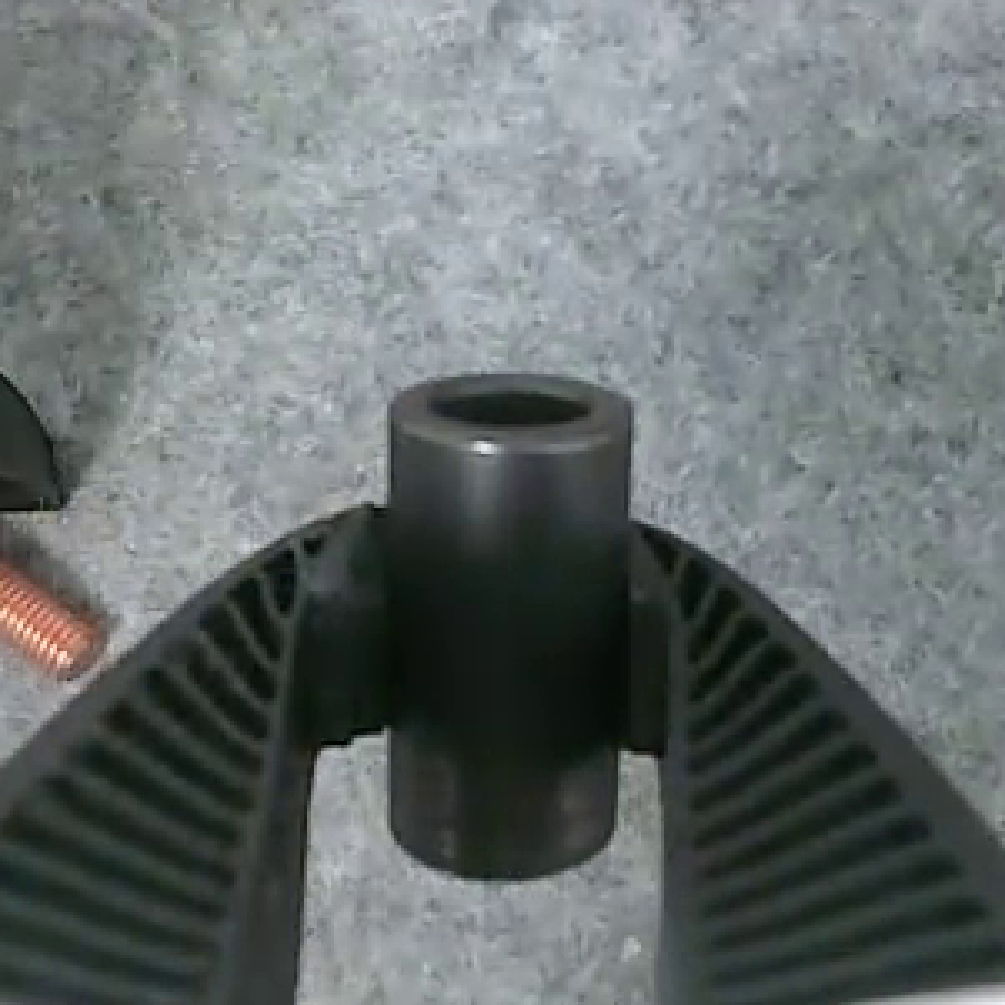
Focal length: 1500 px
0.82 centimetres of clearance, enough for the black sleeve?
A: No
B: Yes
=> A: No
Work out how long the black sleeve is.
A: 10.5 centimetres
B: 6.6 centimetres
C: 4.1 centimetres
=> C: 4.1 centimetres
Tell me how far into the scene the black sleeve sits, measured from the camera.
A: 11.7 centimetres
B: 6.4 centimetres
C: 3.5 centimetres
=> A: 11.7 centimetres
